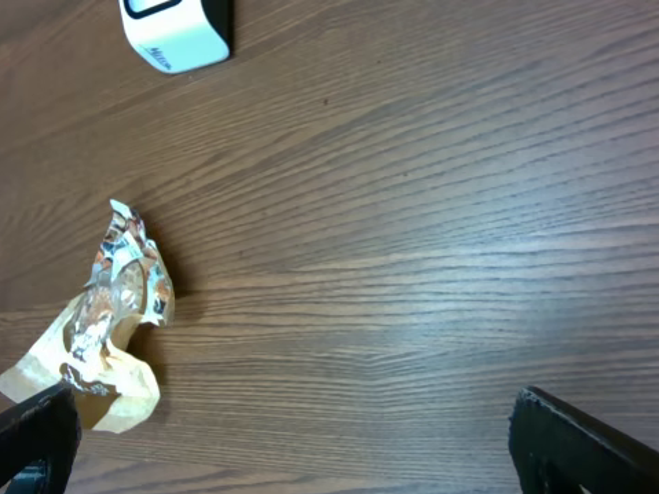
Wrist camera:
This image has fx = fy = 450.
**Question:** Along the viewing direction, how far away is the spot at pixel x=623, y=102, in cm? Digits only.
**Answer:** 29.9

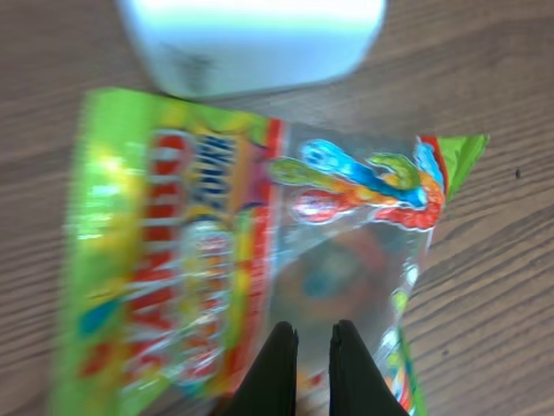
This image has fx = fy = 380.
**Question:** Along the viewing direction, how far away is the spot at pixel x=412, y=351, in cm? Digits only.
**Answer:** 20.3

